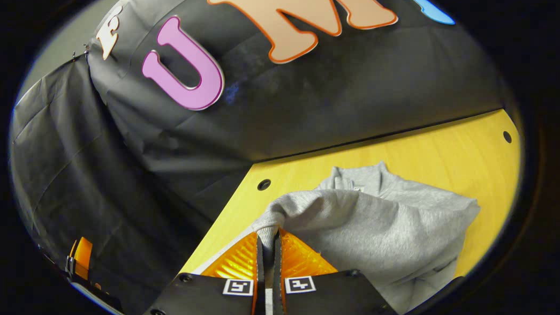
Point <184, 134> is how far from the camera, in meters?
0.542 m, roughly.
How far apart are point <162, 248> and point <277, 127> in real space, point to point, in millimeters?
That's roughly 906 mm.
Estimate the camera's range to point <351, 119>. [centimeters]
Approximately 43.5 cm.
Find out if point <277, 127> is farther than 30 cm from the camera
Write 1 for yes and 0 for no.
1
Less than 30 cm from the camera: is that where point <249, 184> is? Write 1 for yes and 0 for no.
0
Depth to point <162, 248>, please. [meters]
Close to 0.637 m.
